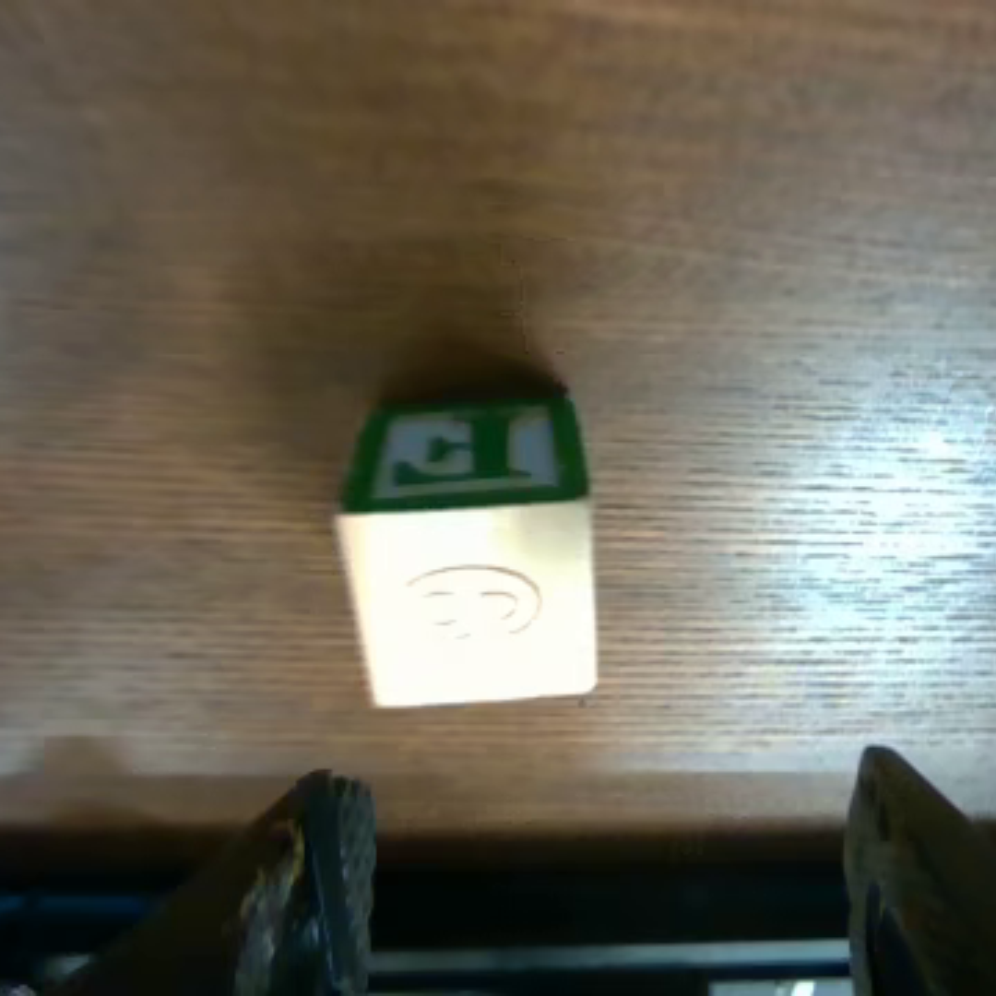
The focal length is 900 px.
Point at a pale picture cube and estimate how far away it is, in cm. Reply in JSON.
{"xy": [460, 524], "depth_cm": 10.6}
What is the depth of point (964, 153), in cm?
11.8
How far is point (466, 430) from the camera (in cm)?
12.2
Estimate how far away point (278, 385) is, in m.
0.129
